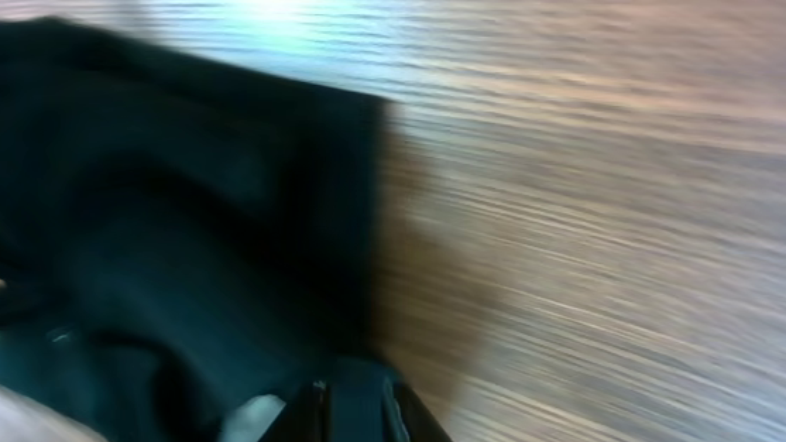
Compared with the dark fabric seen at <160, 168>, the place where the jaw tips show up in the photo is lower.
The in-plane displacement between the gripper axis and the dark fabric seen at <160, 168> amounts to 74 mm to the left and 22 mm up.
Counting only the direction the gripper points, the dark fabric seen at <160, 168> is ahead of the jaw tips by 93 mm.
